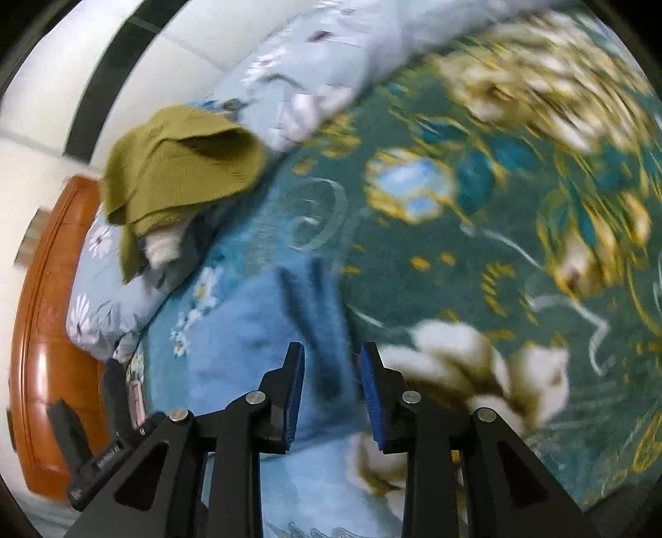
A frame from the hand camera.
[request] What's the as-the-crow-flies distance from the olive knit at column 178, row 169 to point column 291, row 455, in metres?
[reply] 0.335 meters
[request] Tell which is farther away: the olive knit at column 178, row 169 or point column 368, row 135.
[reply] the olive knit at column 178, row 169
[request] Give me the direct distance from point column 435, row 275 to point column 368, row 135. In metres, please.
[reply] 0.151 meters
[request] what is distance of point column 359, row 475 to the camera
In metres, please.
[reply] 0.137 meters
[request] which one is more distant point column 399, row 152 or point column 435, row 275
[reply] point column 399, row 152
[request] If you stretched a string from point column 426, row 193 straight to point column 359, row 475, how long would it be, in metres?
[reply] 0.200 meters
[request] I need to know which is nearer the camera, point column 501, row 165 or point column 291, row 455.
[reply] point column 501, row 165
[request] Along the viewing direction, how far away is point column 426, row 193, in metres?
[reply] 0.162 meters
